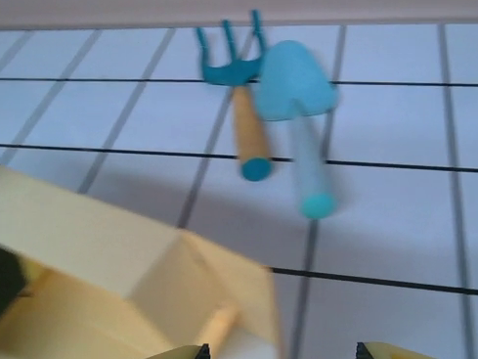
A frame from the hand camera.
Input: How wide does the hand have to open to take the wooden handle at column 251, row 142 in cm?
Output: about 2.4 centimetres
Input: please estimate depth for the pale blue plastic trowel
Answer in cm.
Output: about 34.8 centimetres
